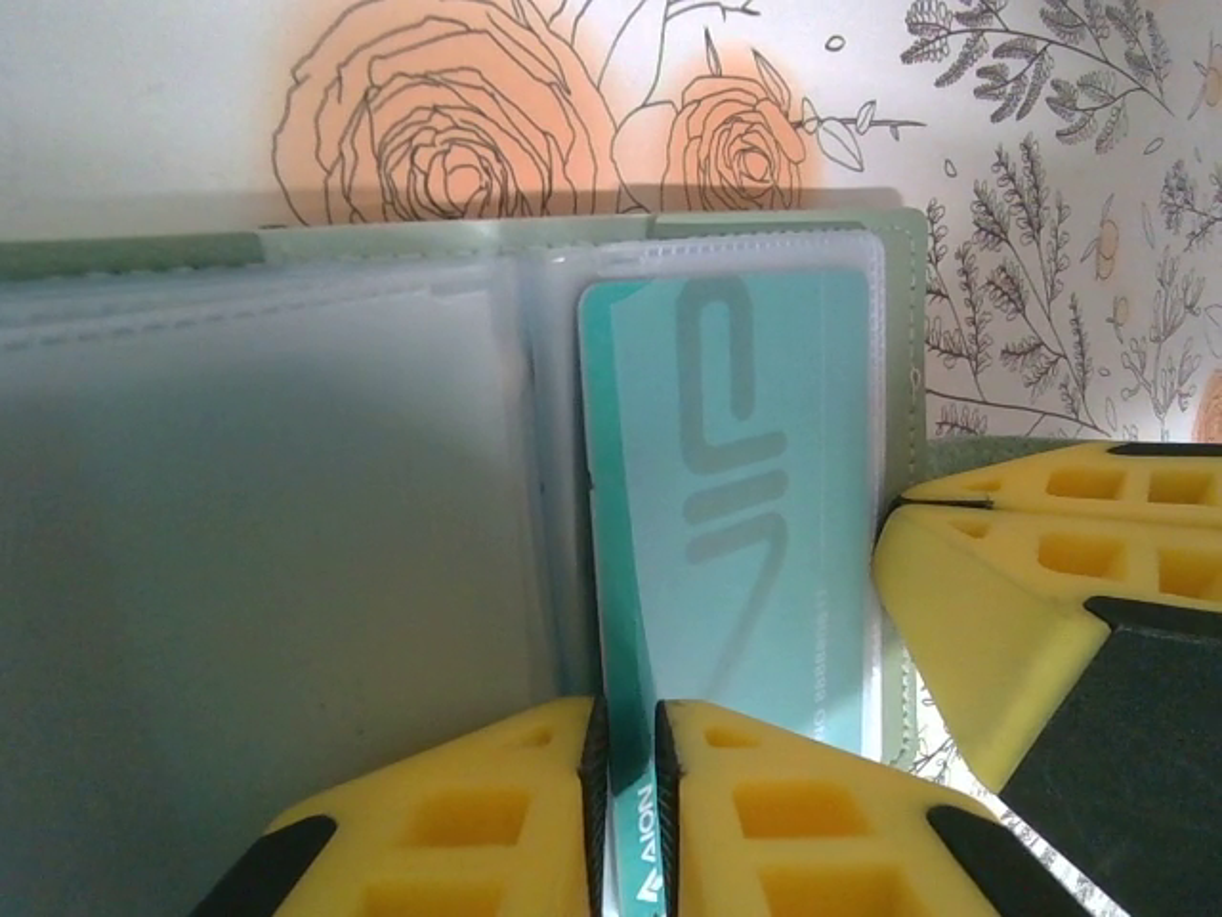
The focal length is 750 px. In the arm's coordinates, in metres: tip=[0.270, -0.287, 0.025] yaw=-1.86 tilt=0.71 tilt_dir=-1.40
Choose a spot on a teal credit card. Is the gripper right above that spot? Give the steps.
Teal credit card: at (745, 537)
Spot straight below the gripper: (625, 728)
Gap right in the image: about 0.023 m
Gap up in the image: about 0.021 m
Image right, in the arm's axes = (cos(yaw), sin(yaw)) = (cos(-1.86), sin(-1.86)) = (-0.285, -0.958)
Image up, in the arm's axes = (-sin(yaw), cos(yaw)) = (0.958, -0.285)
Move = gap right * image right + gap up * image up = 0.023 * (-0.285, -0.958) + 0.021 * (0.958, -0.285) = (0.014, -0.028) m
Goal = tip + move = (0.270, -0.287) + (0.014, -0.028) = (0.284, -0.315) m
Length of the move = sqrt(0.014^2 + (-0.028)^2) = 0.031 m
Lined up (within 0.02 m)? 0.031 >= 0.02, so no
